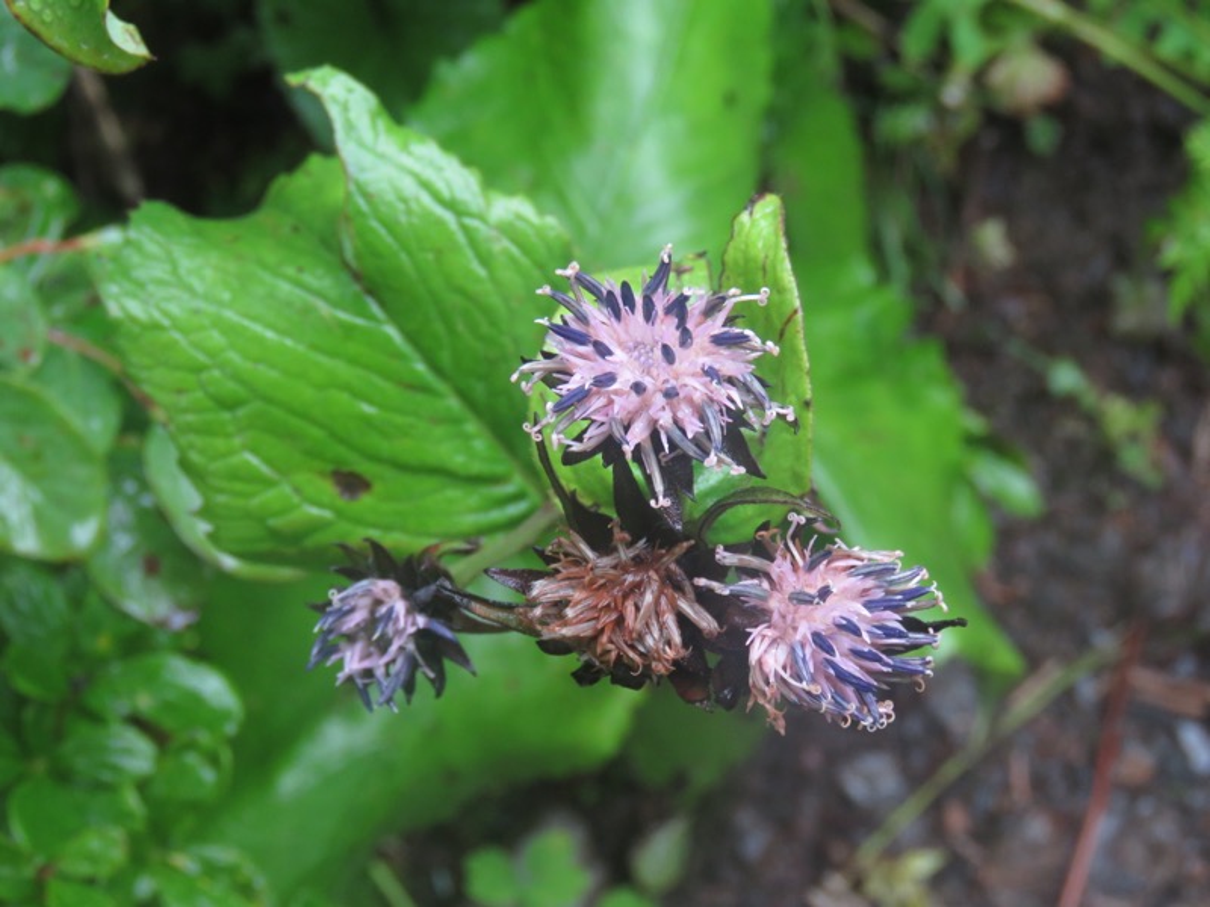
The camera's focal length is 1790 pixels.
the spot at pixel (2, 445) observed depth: 0.165 metres
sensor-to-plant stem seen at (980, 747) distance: 0.247 metres
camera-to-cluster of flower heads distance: 0.135 metres
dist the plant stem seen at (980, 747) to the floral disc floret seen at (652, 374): 0.135 metres
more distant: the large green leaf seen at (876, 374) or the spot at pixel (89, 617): the large green leaf seen at (876, 374)
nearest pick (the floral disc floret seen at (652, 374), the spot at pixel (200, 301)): the floral disc floret seen at (652, 374)
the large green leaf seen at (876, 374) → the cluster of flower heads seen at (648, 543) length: 0.092 metres
